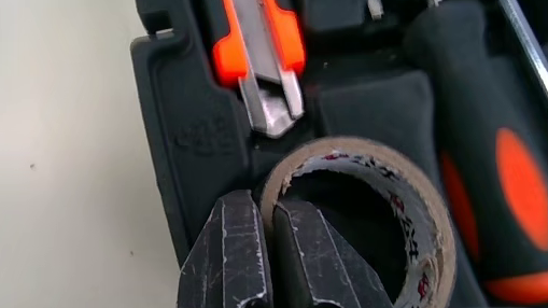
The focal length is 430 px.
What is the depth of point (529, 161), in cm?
11.6
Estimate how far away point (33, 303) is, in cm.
13.6
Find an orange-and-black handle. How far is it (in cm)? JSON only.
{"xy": [496, 175], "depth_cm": 11.6}
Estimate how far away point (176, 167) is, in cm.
11.7
